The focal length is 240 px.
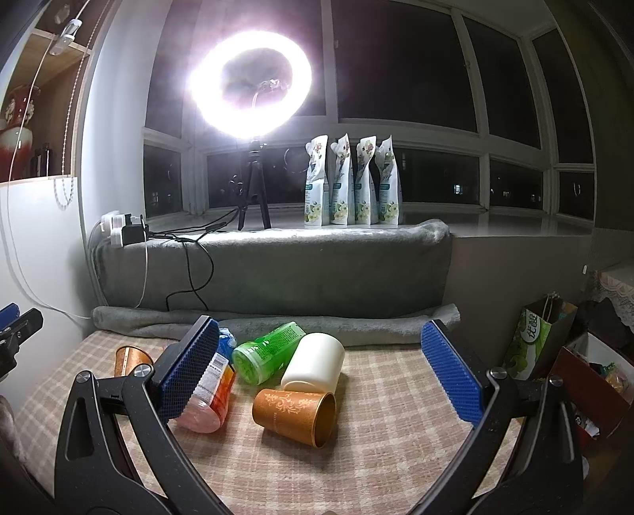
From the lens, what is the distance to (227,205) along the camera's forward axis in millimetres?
1191

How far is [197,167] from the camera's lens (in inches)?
42.39

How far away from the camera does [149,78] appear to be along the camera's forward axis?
22.47 inches

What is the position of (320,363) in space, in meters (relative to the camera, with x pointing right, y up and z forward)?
(0.003, -0.142, 0.284)

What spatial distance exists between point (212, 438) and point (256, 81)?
2.223ft

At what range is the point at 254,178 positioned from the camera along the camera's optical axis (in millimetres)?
487

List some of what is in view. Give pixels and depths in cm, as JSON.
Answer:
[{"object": "orange bottle", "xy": [211, 395], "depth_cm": 22.0}, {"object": "white cup", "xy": [315, 366], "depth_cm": 27.9}, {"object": "green bottle", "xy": [268, 350], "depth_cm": 32.9}]

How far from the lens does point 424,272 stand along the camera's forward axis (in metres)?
0.433

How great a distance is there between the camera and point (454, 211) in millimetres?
1175

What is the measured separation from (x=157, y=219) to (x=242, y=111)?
0.637 m

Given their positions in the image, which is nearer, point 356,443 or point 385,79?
point 356,443

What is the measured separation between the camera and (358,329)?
40.0cm

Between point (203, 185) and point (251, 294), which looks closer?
point (251, 294)

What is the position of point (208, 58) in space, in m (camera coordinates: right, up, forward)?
(-0.246, 0.432, 0.380)

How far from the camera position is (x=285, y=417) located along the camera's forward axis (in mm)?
212

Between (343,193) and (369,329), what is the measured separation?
0.323m

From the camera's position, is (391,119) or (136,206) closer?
(136,206)

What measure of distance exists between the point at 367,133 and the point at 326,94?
0.284 metres
